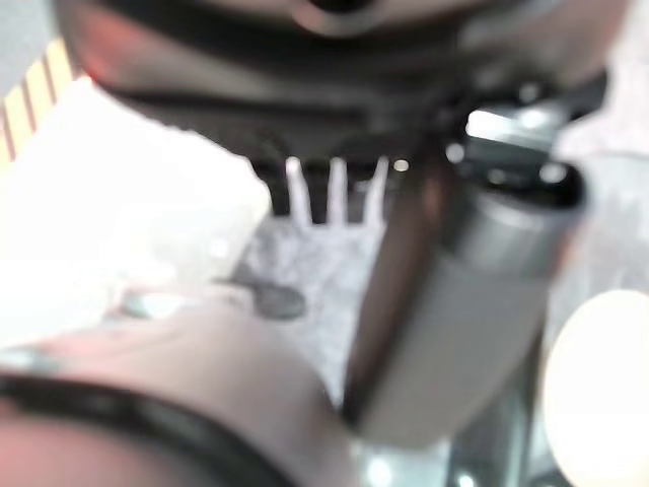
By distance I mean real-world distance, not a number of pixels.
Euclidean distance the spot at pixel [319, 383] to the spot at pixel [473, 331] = 7.0 centimeters
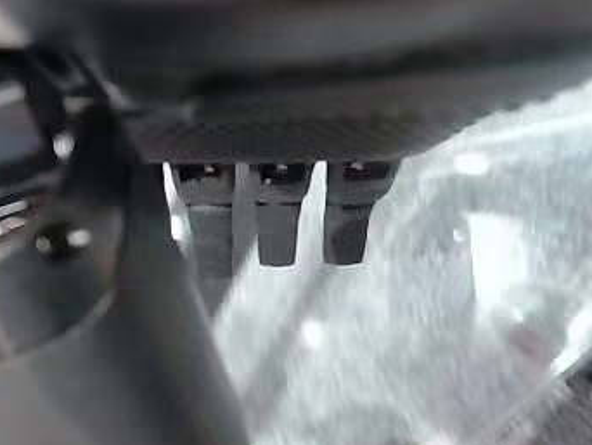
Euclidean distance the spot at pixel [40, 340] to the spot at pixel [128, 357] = 1.2 centimeters
